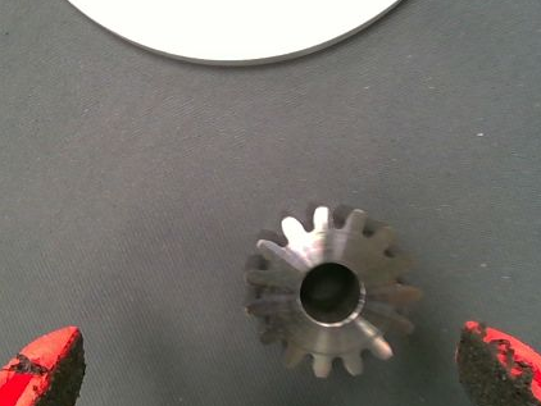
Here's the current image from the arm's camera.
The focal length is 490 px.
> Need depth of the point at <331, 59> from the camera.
about 0.142 m
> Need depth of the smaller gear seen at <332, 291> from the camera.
about 0.131 m
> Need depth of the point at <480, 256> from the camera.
about 0.145 m
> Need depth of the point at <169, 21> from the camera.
about 0.136 m
